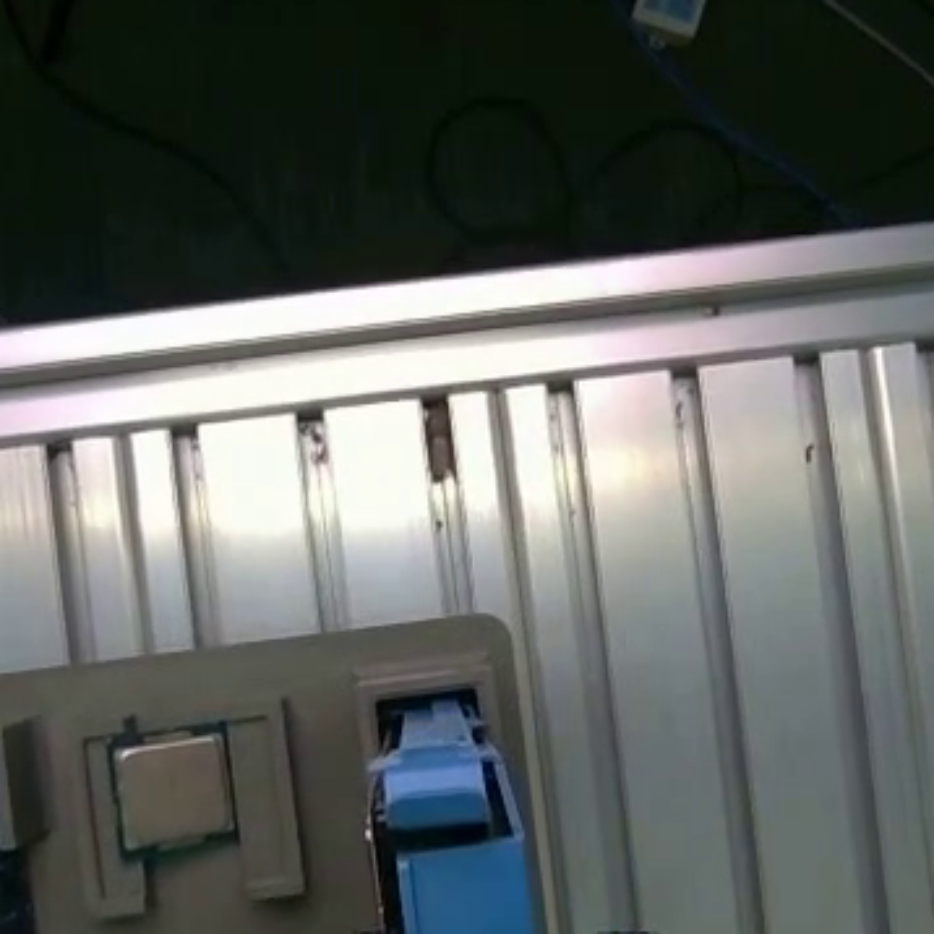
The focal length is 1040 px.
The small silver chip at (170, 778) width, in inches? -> It measures about 1.3 inches.
